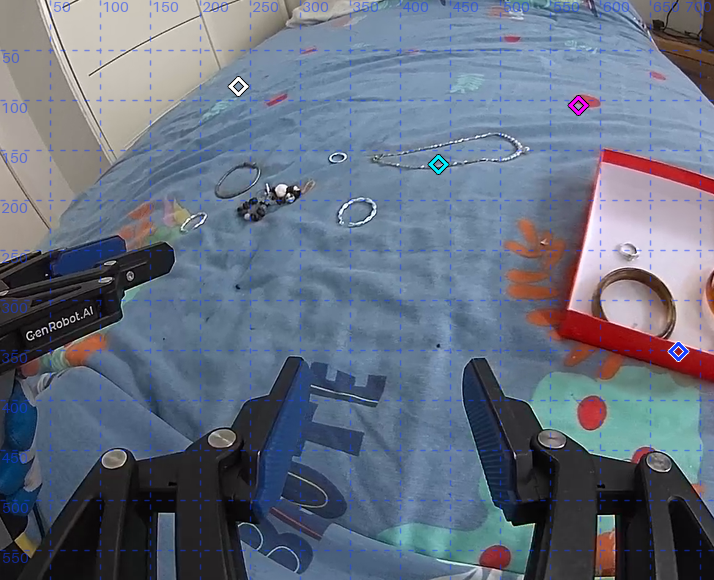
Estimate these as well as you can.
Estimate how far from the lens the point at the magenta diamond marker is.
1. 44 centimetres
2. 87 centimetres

1

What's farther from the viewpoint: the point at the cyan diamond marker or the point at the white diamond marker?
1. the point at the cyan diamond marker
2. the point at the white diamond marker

2

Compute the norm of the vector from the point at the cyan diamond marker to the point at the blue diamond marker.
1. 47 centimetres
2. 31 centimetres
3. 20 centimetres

2

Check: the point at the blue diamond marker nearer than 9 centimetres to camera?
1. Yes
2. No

2

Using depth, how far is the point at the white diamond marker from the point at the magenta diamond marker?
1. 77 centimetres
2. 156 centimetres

1

